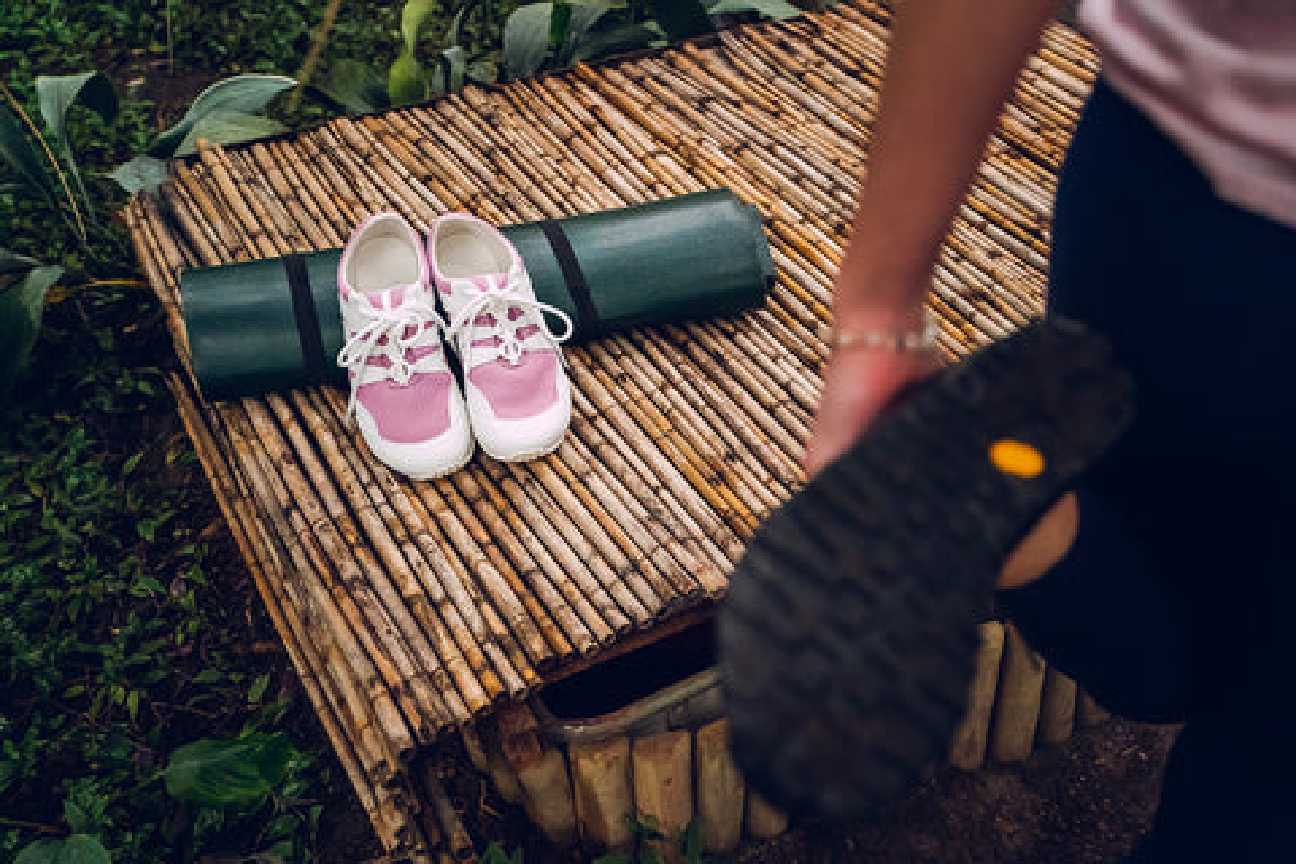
Query: Find the bigger object: the pink and white sneaker @ (398,352) or the rolled yoga mat @ (560,260).
(a) the pink and white sneaker
(b) the rolled yoga mat
Result: (b) the rolled yoga mat
Query: need width of the pink and white sneaker @ (398,352)
(a) 0.3 ft
(b) 0.2 ft
Result: (a) 0.3 ft
Query: Need depth of the beaded bracelet from the camera.
(a) 1.2 ft
(b) 0.3 ft
(c) 2.7 ft
(d) 0.6 ft
Result: (c) 2.7 ft
Query: Give the depth of the rolled yoga mat @ (560,260) relative to the camera.
(a) 2.4 ft
(b) 4.4 ft
Result: (b) 4.4 ft
